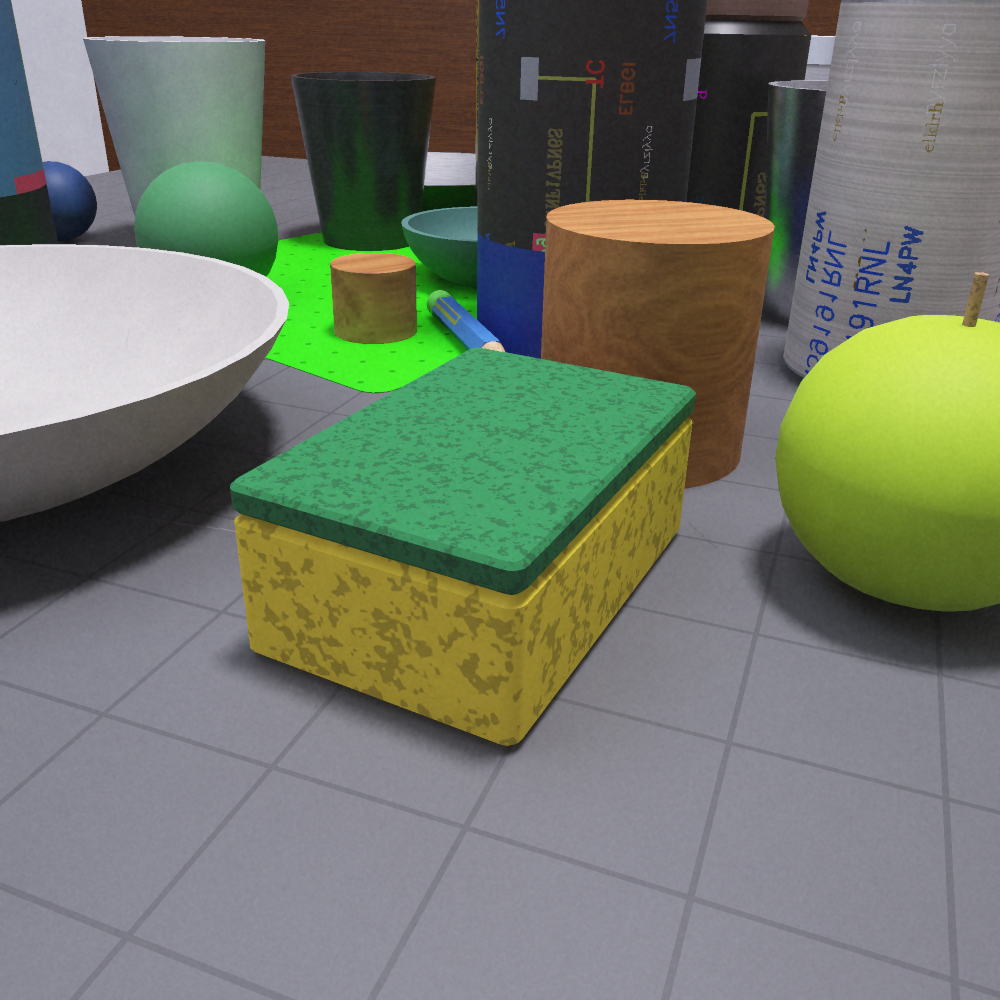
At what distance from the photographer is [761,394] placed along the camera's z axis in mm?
318

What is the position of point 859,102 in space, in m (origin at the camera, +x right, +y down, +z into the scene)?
(0.106, -0.117, 0.279)

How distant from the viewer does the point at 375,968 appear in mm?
125

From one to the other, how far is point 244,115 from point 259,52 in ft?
0.10

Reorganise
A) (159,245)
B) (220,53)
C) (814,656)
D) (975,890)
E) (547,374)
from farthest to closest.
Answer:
(220,53), (159,245), (547,374), (814,656), (975,890)

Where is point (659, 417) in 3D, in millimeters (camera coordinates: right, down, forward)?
(33, -17, 198)

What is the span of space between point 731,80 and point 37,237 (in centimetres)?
30.8

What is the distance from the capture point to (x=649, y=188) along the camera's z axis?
31.5 centimetres

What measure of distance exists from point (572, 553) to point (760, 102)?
31.5 centimetres

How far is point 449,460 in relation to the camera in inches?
6.98

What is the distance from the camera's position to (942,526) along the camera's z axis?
0.567 feet

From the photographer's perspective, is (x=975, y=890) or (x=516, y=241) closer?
(x=975, y=890)

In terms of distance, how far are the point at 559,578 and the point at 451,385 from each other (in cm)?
6.9

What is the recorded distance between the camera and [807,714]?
0.17 meters

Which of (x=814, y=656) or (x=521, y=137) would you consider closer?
(x=814, y=656)

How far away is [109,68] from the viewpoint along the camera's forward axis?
43.4cm

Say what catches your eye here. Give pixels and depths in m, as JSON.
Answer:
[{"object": "cup", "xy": [180, 103], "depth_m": 0.438}, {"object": "sponge", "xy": [464, 534], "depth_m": 0.152}]

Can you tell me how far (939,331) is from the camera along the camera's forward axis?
0.604ft
